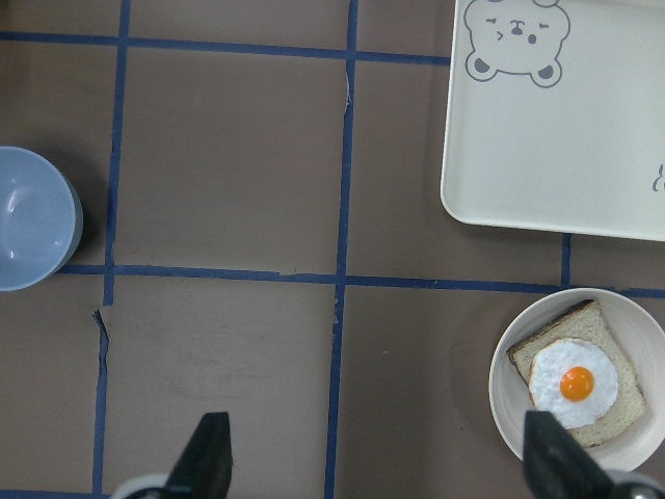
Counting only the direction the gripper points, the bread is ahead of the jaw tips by 331 mm.
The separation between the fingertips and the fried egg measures 397 mm.
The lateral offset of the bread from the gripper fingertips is 239 mm right.
